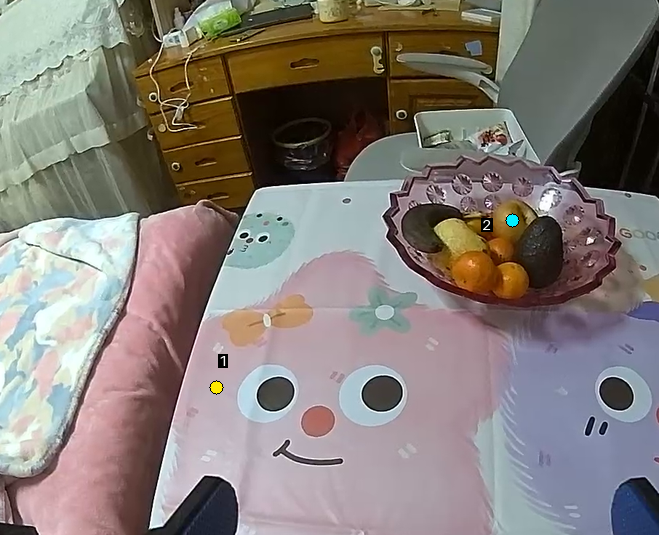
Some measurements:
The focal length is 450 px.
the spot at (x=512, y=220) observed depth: 49.3 cm
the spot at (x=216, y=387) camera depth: 47.1 cm
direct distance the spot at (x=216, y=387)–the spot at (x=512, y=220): 38.5 cm
